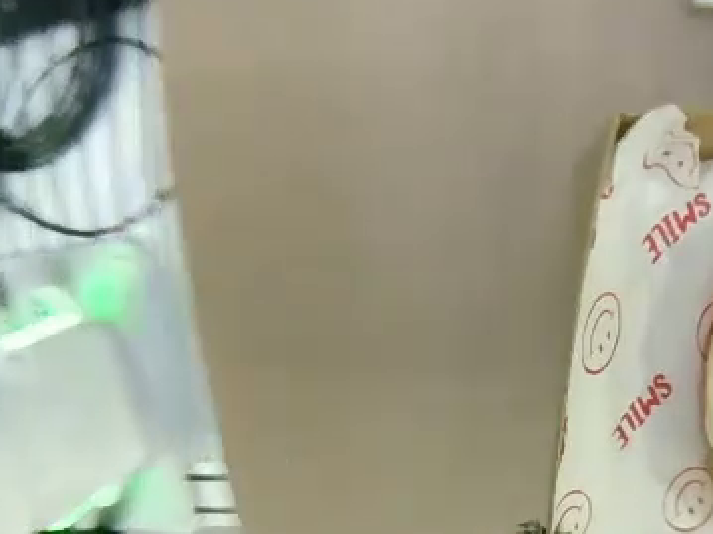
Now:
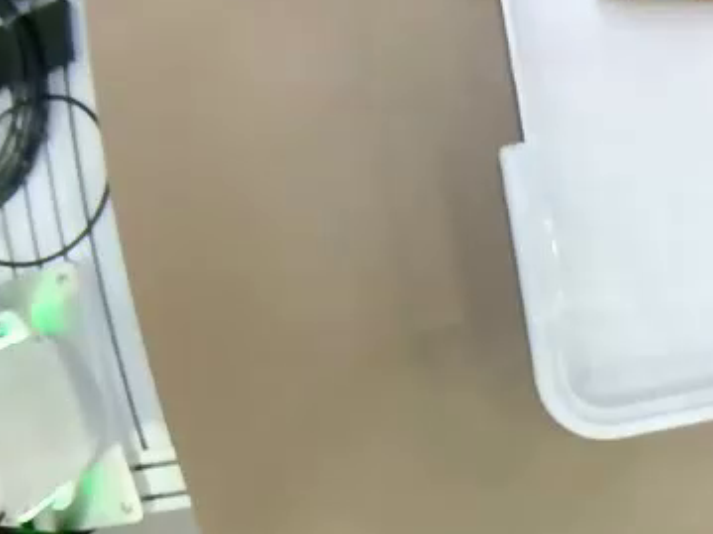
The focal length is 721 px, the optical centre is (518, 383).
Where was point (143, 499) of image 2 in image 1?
[196, 511]
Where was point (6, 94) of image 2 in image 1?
[71, 31]
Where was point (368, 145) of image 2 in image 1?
[519, 205]
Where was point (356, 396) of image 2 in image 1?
[457, 502]
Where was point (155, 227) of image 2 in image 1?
[228, 261]
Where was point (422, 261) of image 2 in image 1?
[566, 363]
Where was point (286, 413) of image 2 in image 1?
[370, 506]
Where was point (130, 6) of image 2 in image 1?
out of view
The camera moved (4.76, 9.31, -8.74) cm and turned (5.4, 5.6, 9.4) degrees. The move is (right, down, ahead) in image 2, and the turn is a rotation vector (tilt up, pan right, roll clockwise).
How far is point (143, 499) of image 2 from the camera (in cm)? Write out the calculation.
Match in image 1: (196, 511)
Lens distortion: too large to triangulate
Estimated depth ≈ 58.8 cm
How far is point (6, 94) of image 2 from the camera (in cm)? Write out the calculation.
Match in image 1: (71, 31)
Lens distortion: too large to triangulate
Estimated depth ≈ 48.2 cm
